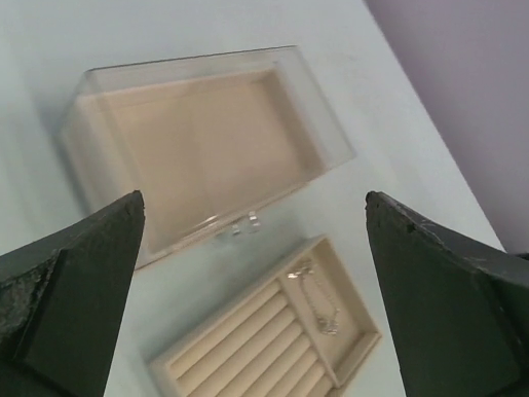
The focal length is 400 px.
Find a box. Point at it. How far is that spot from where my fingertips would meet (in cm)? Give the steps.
Where the fingertips would meet: pixel (252, 201), depth ≈ 14.9 cm
Box: pixel (202, 135), depth ≈ 38.2 cm
Forward = object depth - fingertip depth = 38.2 - 14.9 = 23.3 cm
Right of the fingertips ≈ -5.0 cm
Down from the fingertips ≈ -3.5 cm
Straight-line distance = sqrt(forward^2 + right^2 + down^2) = sqrt(23.3^2 + (-5.0)^2 + (-3.5)^2) = 24.1 cm
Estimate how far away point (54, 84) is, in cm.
35.8
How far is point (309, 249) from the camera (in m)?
0.430
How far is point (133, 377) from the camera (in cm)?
30.3
